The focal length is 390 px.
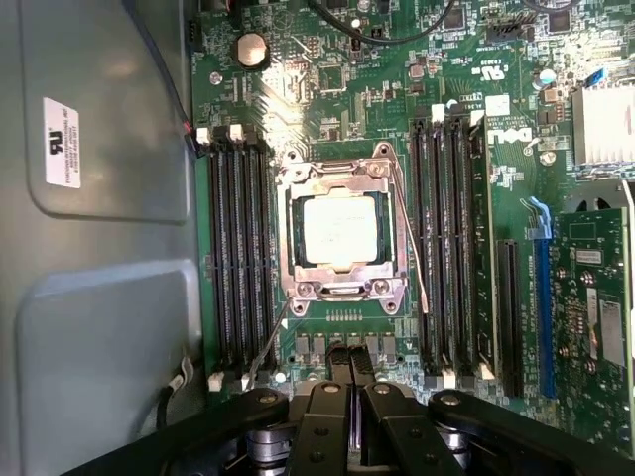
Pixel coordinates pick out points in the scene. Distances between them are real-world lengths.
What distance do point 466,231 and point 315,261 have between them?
0.089 m

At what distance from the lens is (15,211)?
0.120m

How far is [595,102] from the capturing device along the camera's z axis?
21.0 cm

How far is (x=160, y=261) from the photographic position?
0.207 meters

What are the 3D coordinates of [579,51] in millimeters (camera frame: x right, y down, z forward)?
(149, -108, 219)

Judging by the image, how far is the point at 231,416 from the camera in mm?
93

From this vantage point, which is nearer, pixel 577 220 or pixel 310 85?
pixel 577 220

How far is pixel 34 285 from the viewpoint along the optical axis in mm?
127

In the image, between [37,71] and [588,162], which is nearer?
[37,71]

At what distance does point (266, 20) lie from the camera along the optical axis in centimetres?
24.1

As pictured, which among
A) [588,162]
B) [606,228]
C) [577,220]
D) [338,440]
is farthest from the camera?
[588,162]

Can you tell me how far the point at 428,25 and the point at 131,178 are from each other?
0.615 ft

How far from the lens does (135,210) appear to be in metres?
0.185

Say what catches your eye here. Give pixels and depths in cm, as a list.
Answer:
- socketed cpu [337, 230]: 22.9 cm

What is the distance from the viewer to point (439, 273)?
0.745 ft

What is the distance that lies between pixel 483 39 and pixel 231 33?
5.99 inches

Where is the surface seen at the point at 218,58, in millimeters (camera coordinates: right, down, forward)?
(-62, -116, 245)

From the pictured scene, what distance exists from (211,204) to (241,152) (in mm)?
37
